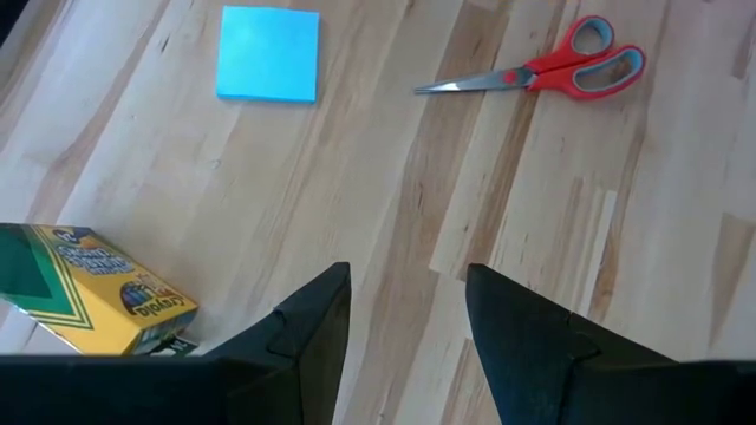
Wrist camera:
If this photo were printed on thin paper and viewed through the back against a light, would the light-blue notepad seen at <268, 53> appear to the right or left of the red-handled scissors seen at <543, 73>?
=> Right.
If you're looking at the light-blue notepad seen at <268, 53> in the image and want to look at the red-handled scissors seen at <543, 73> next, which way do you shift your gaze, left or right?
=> Right.
